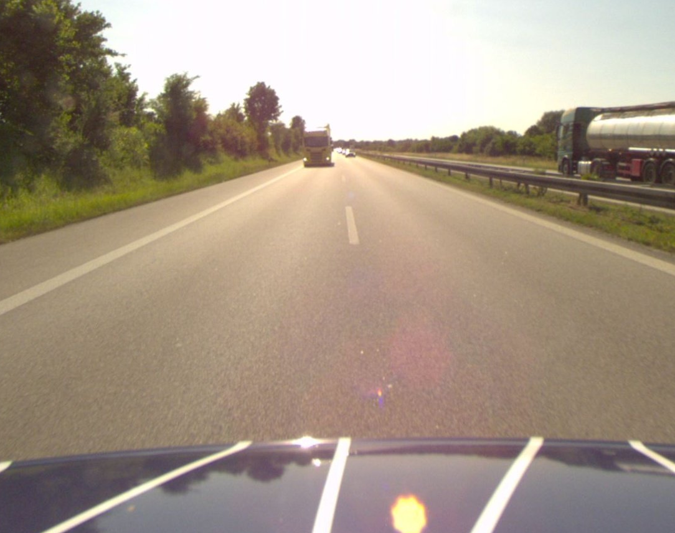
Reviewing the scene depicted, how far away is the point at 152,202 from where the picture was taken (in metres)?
18.8

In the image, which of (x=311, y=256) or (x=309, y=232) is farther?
(x=309, y=232)

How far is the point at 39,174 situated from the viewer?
19903mm

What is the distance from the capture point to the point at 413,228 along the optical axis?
448 inches

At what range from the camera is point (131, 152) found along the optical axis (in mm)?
24741

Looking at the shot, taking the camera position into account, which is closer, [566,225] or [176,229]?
[566,225]

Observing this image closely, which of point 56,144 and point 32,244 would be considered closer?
point 32,244

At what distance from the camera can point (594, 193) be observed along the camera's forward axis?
11.6m

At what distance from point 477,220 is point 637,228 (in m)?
3.17

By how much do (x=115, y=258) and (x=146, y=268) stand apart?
94cm

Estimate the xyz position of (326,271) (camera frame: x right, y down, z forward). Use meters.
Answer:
(-0.15, 0.03, 7.87)

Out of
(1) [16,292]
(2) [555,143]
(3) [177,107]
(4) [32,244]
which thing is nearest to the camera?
(1) [16,292]

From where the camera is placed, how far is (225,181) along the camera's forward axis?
30126mm

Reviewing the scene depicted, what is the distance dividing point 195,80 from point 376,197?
76.1ft

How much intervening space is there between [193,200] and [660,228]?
13.8 meters

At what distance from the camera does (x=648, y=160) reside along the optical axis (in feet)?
77.5

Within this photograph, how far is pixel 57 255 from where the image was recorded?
9.48 metres

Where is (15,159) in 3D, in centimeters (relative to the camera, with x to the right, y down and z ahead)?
(-1095, -366, 1907)

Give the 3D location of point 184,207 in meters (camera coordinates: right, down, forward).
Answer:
(-4.60, -1.81, 16.97)

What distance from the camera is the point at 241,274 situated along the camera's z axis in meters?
7.80

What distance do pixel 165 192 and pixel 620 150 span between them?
64.4 feet

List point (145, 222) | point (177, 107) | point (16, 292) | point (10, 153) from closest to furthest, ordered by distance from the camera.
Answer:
point (16, 292), point (145, 222), point (10, 153), point (177, 107)

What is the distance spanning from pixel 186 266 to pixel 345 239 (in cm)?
314
